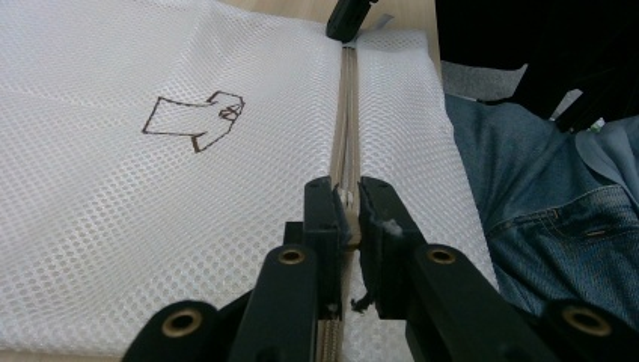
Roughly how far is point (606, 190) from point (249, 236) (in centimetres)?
27.1

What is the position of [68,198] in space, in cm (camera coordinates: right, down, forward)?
(-13.9, 0.9, 17.9)

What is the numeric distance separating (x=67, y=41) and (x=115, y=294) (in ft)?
0.721

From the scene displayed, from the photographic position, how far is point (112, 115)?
0.723 ft

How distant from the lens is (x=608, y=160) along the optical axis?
0.286 m

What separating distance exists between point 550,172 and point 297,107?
261mm

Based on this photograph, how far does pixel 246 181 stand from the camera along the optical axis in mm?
199

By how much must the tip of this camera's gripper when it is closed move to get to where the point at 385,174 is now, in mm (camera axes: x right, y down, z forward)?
(29, -12, 81)

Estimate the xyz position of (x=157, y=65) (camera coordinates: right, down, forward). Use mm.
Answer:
(-126, -90, 253)

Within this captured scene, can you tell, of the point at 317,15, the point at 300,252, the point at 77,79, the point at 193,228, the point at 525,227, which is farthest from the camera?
the point at 317,15

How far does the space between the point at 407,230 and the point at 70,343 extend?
135 millimetres

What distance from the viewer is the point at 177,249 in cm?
16.9

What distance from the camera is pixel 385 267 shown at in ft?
0.257

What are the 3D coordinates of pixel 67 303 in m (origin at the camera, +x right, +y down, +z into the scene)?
(-0.109, 0.053, 0.140)

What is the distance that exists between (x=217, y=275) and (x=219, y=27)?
22.4cm

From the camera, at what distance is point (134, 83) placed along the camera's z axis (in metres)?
0.240

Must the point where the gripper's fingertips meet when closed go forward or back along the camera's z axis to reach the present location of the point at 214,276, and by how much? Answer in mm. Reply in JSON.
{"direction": "forward", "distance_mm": 45}

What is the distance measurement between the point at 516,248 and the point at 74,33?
0.408m

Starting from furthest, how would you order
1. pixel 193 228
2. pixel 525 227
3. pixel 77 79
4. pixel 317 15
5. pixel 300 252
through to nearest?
pixel 317 15 → pixel 525 227 → pixel 77 79 → pixel 193 228 → pixel 300 252

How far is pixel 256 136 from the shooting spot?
22.3 centimetres

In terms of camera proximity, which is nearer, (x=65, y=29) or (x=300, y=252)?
(x=300, y=252)

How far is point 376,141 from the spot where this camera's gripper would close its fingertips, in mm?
105

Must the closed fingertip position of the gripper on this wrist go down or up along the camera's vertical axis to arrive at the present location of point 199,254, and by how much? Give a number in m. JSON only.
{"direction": "down", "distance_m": 0.030}

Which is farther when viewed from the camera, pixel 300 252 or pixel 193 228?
pixel 193 228

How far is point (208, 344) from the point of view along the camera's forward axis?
0.175 ft

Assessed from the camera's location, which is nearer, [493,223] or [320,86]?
[320,86]

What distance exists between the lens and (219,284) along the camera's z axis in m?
0.156
